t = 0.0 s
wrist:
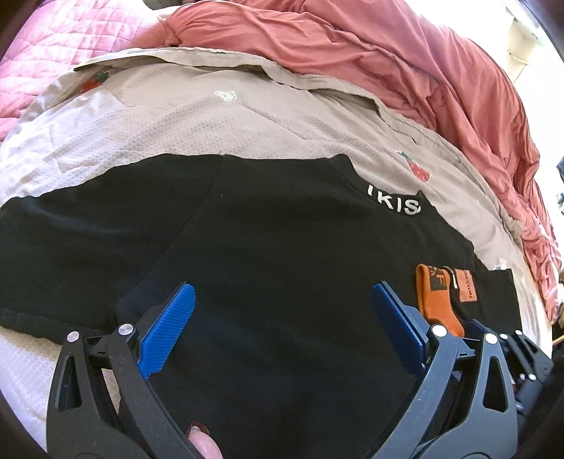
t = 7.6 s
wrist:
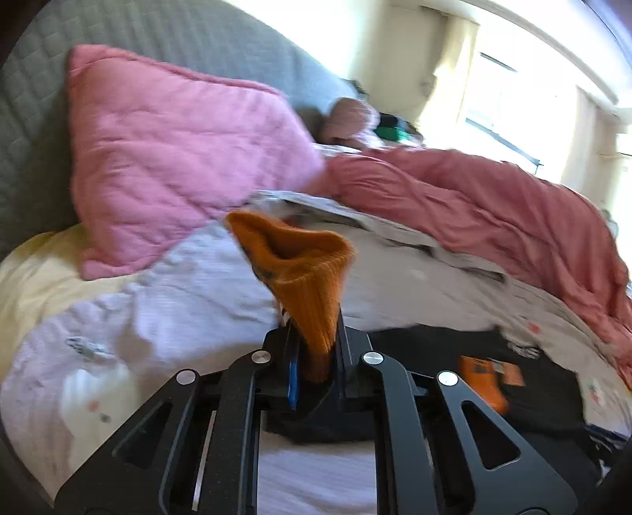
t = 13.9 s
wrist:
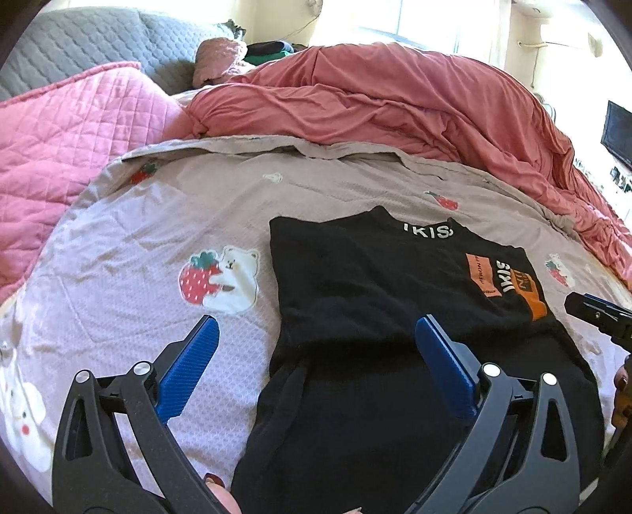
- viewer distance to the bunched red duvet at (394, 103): 479 mm
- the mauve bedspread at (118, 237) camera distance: 243 mm
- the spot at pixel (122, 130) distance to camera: 370 mm
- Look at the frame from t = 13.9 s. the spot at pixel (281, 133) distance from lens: 477 mm
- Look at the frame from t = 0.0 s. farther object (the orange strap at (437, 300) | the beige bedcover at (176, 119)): the beige bedcover
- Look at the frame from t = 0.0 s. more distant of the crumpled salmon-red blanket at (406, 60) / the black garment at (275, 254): the crumpled salmon-red blanket
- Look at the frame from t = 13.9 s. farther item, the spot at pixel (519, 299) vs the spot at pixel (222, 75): the spot at pixel (222, 75)
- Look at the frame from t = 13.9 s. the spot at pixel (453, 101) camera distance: 457 mm
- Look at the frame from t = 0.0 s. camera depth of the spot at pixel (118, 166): 141 mm
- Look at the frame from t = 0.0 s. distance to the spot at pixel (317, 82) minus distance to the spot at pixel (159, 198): 195 mm
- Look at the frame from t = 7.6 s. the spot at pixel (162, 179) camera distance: 293 mm
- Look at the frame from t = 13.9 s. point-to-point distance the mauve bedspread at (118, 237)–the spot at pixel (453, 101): 743 mm
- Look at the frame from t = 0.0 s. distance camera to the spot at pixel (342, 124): 297 mm
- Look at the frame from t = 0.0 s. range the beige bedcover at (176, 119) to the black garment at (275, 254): 186 mm
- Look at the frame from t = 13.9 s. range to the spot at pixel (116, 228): 255 mm
